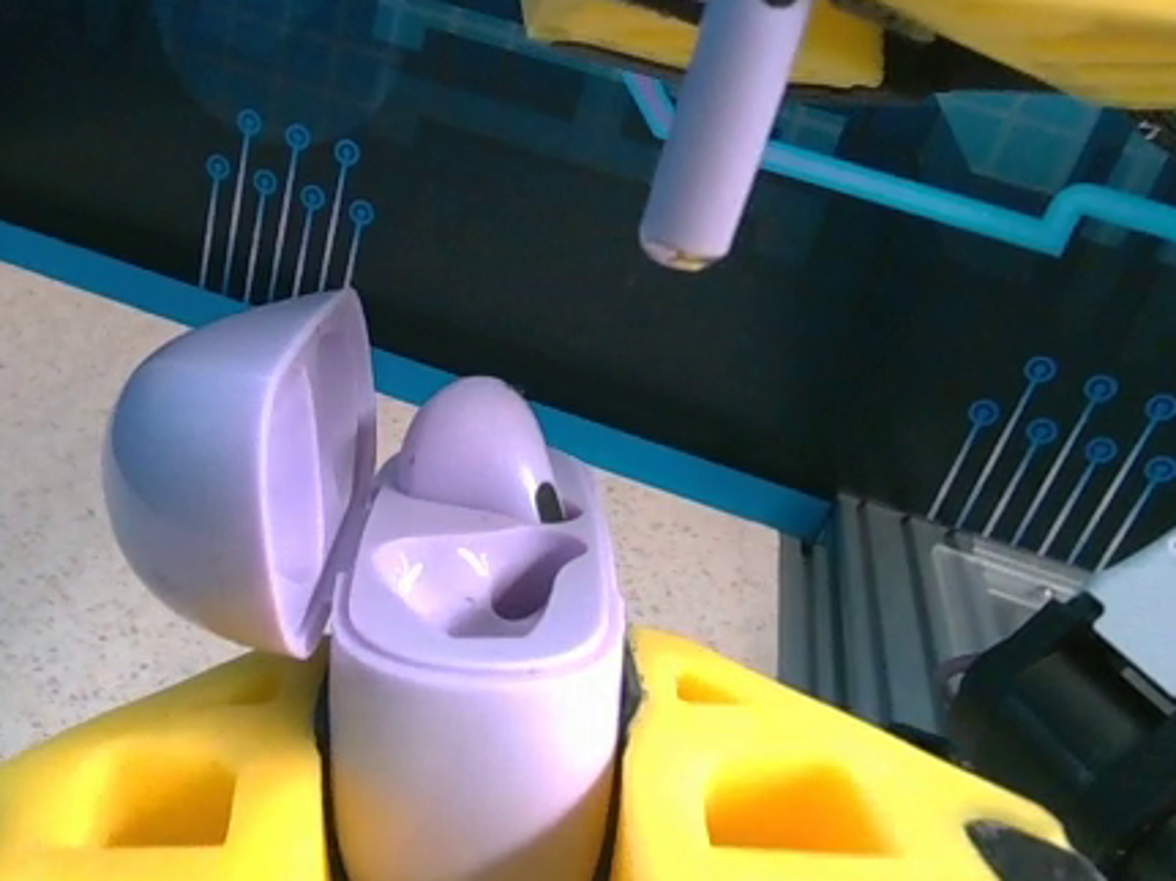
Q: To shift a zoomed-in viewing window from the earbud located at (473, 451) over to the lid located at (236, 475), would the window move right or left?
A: left
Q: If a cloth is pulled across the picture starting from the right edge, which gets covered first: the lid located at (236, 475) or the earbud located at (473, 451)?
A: the earbud
